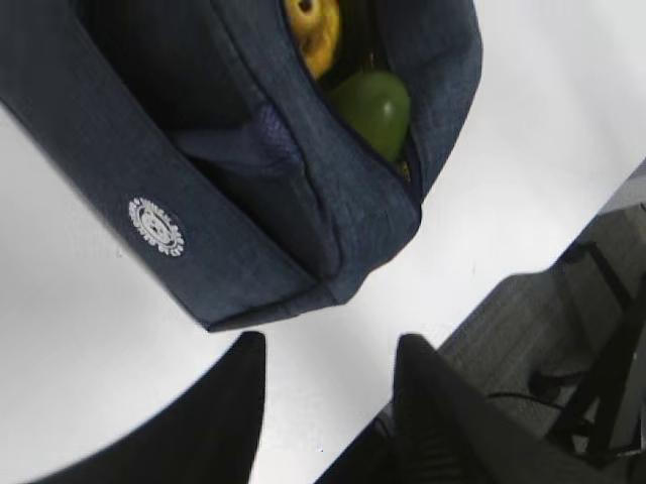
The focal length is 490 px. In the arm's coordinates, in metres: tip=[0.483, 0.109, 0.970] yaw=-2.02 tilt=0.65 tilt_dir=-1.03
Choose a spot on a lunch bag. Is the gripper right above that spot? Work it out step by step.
Lunch bag: at (183, 111)
Spot straight below the gripper: (208, 327)
Error right in the picture ≈ -0.031 m
Error up in the picture ≈ 0.083 m
Picture right, in the arm's axes = (cos(yaw), sin(yaw)) = (cos(-2.02), sin(-2.02)) = (-0.434, -0.901)
Picture up, in the arm's axes = (-sin(yaw), cos(yaw)) = (0.901, -0.434)
Move = error right × picture right + error up × picture up = -0.031 × (-0.434, -0.901) + 0.083 × (0.901, -0.434) = (0.088, -0.008) m
Goal = tip + move = (0.483, 0.109) + (0.088, -0.008) = (0.571, 0.101) m
Length of the move = √(0.088² + (-0.008)²) = 0.088 m
Lined up (within 0.02 m)? 0.088 ≥ 0.02, so no
